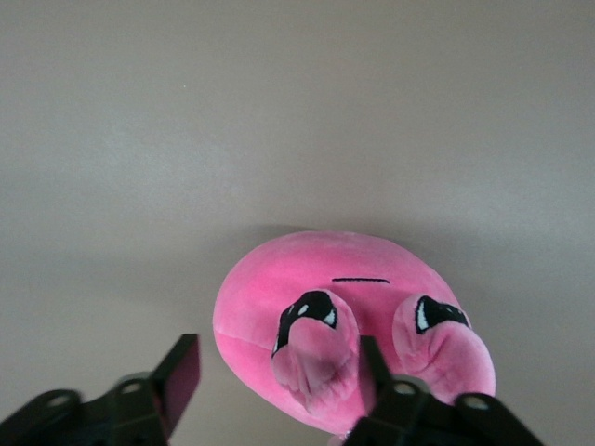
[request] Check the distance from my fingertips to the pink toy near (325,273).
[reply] 68 millimeters
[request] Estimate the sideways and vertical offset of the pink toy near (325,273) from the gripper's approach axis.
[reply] right: 25 millimeters, then up: 29 millimeters
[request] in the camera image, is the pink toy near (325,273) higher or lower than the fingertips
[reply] higher
